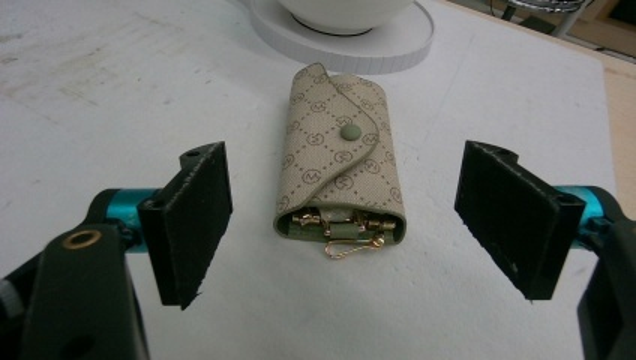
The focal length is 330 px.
Is the beige patterned key pouch less than 10 cm wide?
[a] No
[b] Yes
[b] Yes

Up or down in the image: which way must the white bowl at (335, 17) move to reach the beige patterned key pouch?
[a] up
[b] down
[b] down

For the white bowl at (335, 17) to reach the beige patterned key pouch, which depth direction relative to the camera is needed: farther or closer?
[a] closer
[b] farther
[a] closer

